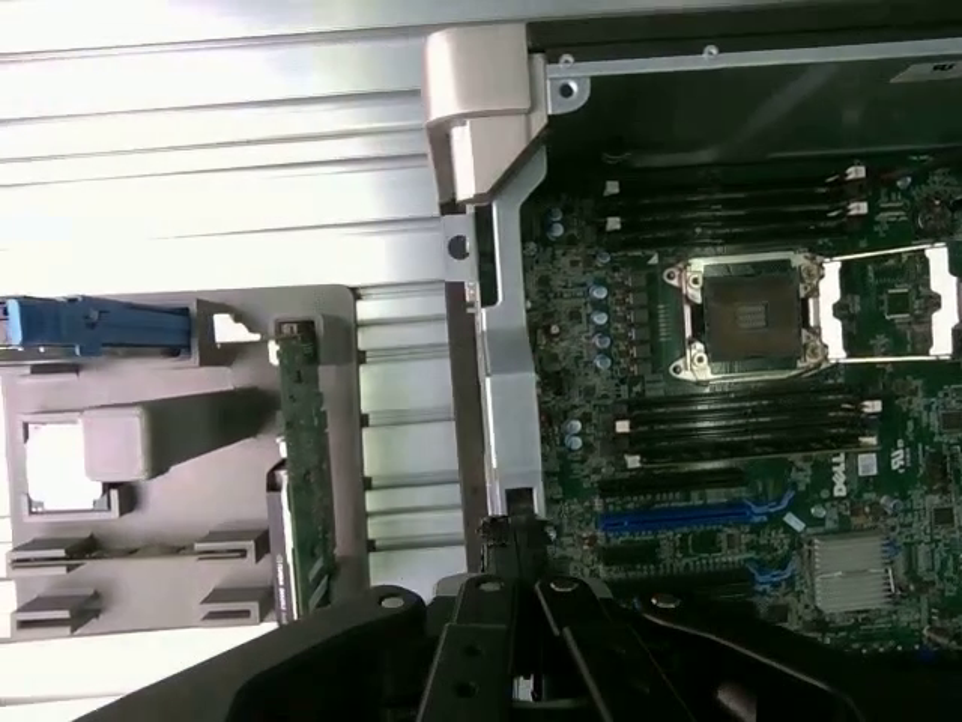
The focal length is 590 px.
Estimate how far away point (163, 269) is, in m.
0.37
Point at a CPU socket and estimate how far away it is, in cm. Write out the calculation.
Pixel: (749, 331)
Edges: (684, 321), (808, 313)
Apparent size = √((808 - 684)² + (321 - 313)²) = 124 px
Real size ≈ 7.5 cm
Depth = focal length · real size / apparent size = 590 · 7.5 / 124 = 35.7 cm
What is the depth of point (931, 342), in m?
0.31
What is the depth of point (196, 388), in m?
0.36
